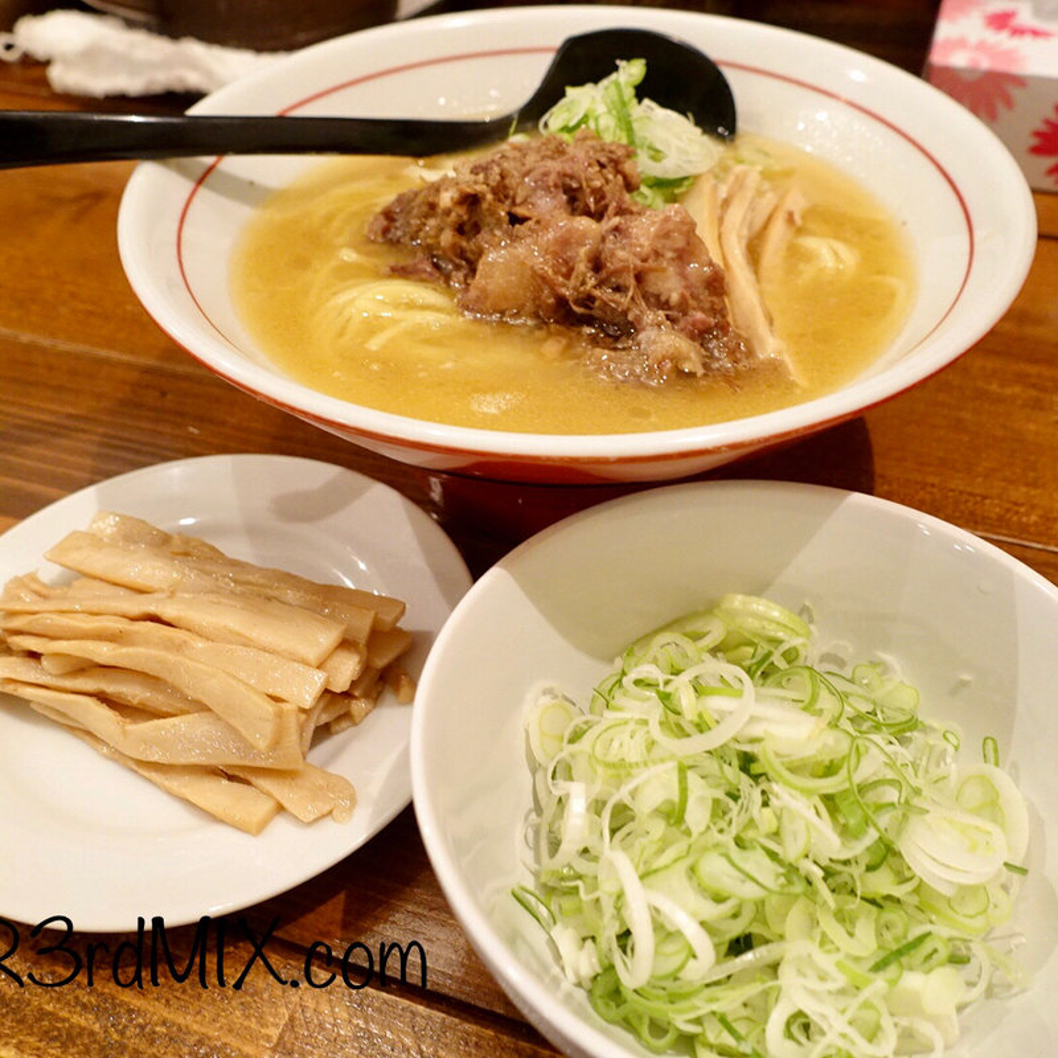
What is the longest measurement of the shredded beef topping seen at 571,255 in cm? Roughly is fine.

From one end to the other, the shredded beef topping seen at 571,255 is roughly 9 cm.

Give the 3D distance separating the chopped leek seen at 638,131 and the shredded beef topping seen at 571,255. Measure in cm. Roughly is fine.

The distance from the chopped leek seen at 638,131 to the shredded beef topping seen at 571,255 is 6 cm.

